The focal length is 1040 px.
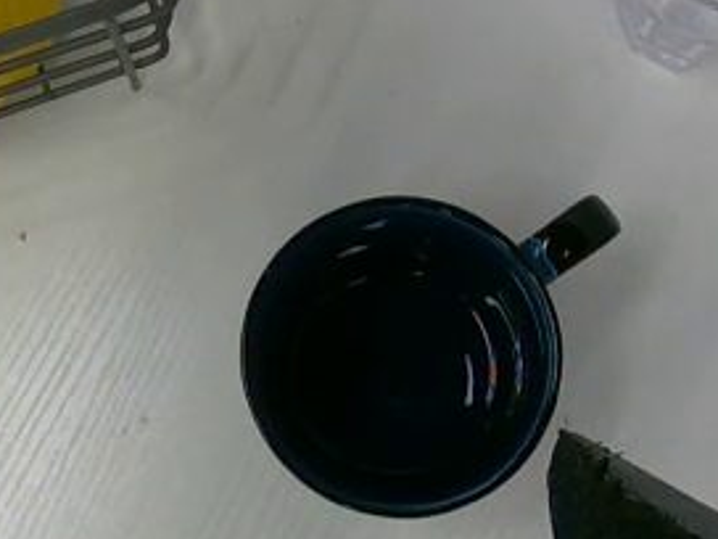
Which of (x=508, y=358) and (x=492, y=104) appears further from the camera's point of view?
(x=492, y=104)

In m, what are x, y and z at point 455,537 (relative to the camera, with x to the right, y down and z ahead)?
(0.033, 0.094, 0.362)

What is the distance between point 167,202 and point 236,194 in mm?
26

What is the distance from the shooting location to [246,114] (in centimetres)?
38.7

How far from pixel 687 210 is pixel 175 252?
18.5 centimetres

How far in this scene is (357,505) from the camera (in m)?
0.282

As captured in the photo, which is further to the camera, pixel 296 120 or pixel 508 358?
pixel 296 120

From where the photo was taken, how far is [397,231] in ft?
1.019

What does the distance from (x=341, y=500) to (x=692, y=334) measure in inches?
6.16

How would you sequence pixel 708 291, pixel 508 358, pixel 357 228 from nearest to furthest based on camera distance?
pixel 357 228 < pixel 508 358 < pixel 708 291

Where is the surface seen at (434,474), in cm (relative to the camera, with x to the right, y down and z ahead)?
(2.3, 6.3, 31.8)

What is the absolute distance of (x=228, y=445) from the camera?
368 millimetres

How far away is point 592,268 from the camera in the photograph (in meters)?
0.377

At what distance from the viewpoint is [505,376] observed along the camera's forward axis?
0.331m

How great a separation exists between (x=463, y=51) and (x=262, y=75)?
0.245ft

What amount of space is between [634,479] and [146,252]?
0.917 ft

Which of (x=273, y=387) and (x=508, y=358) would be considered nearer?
(x=273, y=387)

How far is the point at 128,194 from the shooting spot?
0.383m

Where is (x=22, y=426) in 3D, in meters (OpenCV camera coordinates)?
(-0.124, 0.058, 0.370)

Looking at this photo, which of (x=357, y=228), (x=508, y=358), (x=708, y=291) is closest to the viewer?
(x=357, y=228)

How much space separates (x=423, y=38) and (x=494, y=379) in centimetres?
13.1

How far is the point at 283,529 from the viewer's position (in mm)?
363

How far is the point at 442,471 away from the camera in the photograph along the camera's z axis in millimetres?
320
